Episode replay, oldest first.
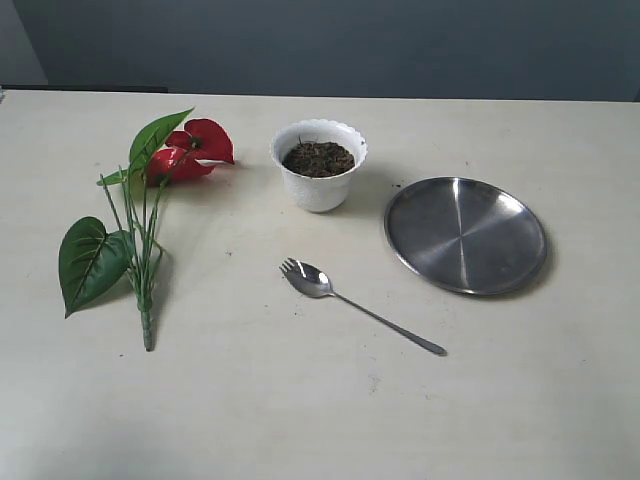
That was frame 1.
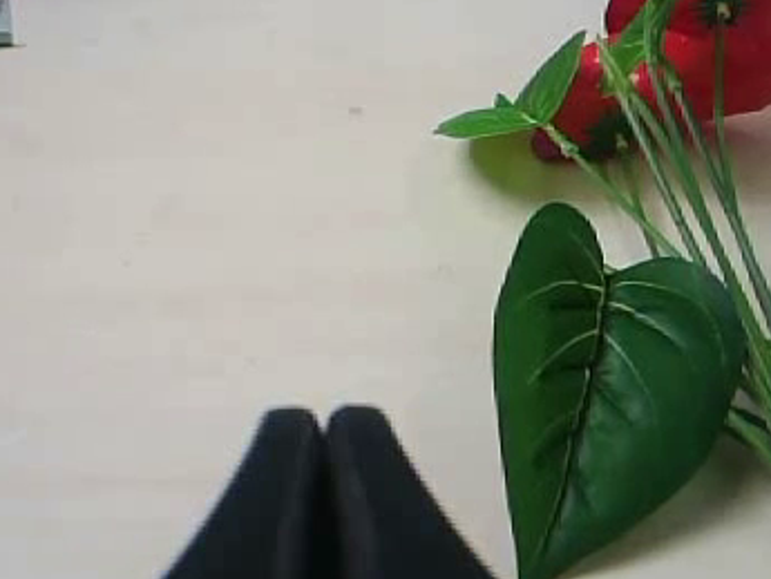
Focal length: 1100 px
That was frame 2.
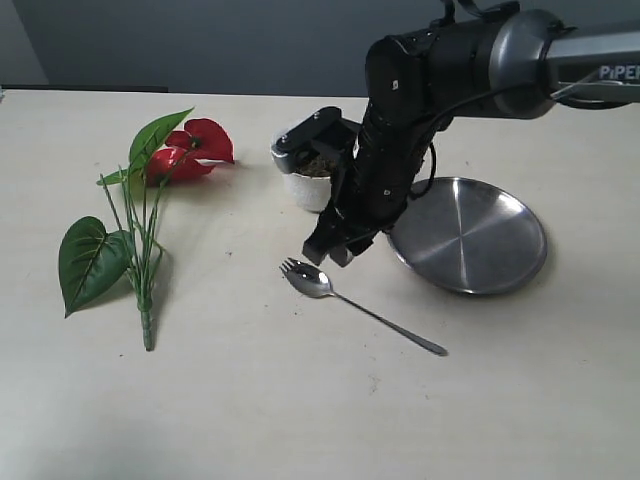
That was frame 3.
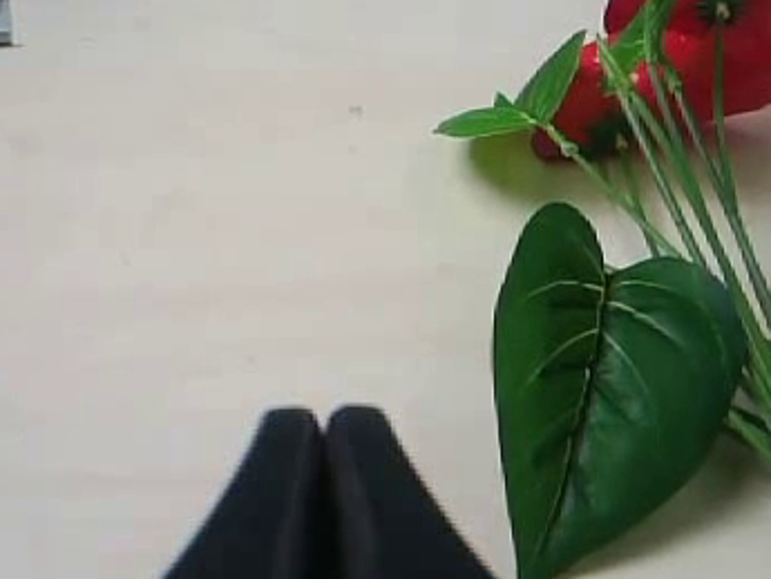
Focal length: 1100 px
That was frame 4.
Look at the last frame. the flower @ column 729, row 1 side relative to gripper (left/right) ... right
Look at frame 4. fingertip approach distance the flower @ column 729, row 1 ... 339 millimeters
